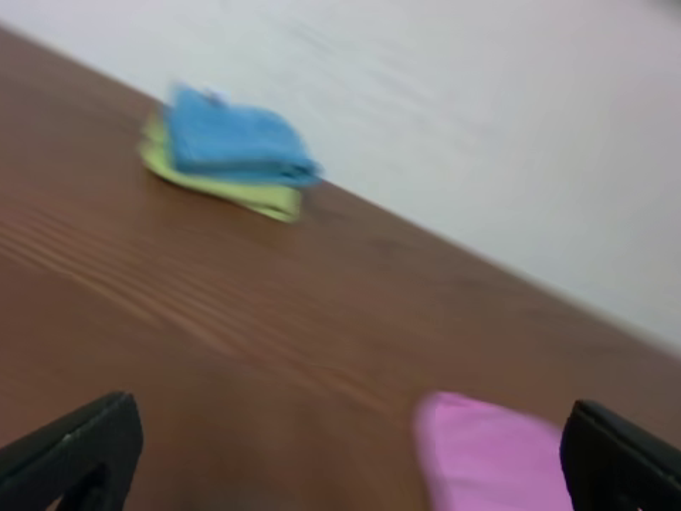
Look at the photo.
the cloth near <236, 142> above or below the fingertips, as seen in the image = above
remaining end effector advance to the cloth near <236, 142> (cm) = 39.3
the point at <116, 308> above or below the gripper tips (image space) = above
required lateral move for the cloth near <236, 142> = left
